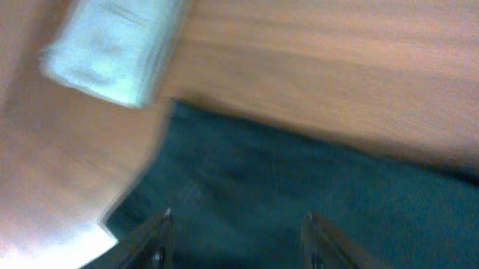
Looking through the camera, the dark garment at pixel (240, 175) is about 0.320 m away.
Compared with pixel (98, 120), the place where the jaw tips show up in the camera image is lower.
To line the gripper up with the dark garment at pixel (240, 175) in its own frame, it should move 0.003 m right and 0.111 m down.
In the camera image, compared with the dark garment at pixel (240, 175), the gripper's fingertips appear lower.
